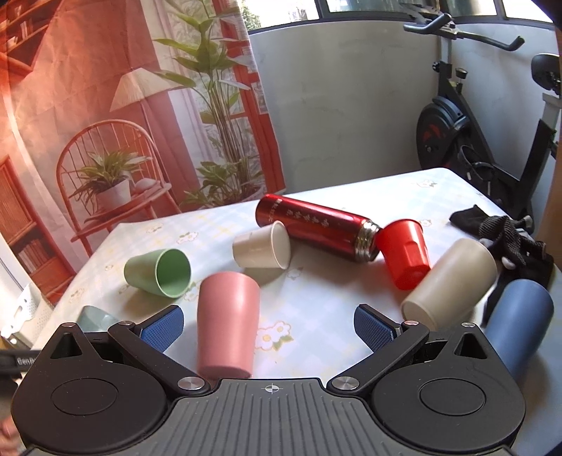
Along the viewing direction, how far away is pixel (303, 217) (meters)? Approximately 0.36 meters
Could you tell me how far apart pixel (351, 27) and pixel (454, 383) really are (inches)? Approximately 58 inches
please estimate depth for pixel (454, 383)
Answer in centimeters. Approximately 5 centimeters
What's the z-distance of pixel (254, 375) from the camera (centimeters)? Approximately 25 centimeters
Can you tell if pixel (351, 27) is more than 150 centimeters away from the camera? No
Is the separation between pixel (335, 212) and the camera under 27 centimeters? No
